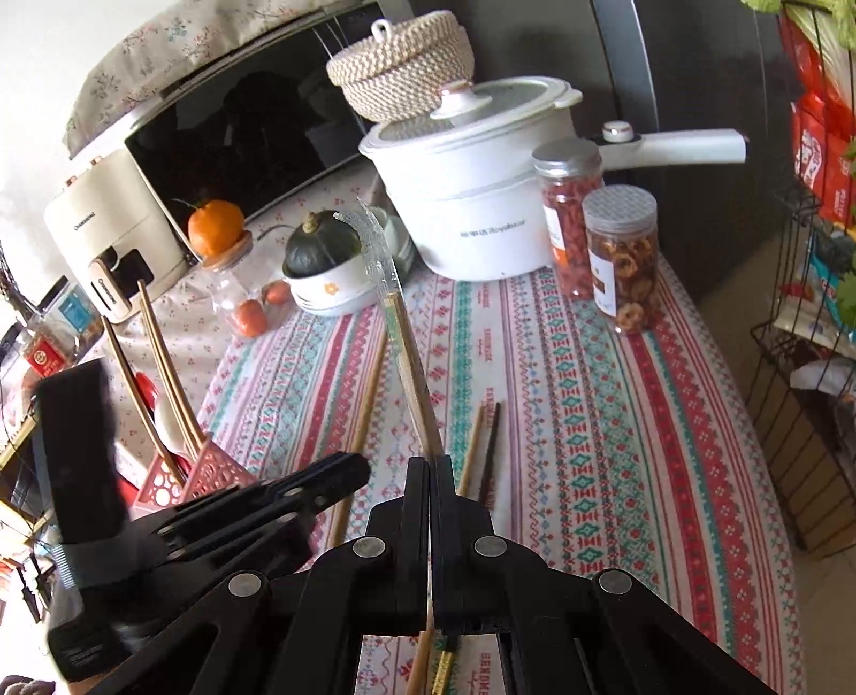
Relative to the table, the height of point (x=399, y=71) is 24.7 centimeters.
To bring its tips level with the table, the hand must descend 15.6 centimeters.
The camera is 26.8 centimeters above the table.
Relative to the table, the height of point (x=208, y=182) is 21.9 centimeters.
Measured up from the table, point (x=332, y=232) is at 9.9 centimeters.
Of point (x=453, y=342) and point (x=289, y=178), point (x=453, y=342) is lower.
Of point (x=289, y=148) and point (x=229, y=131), point (x=289, y=148) is lower.
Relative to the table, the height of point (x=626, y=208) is 12.0 centimeters.
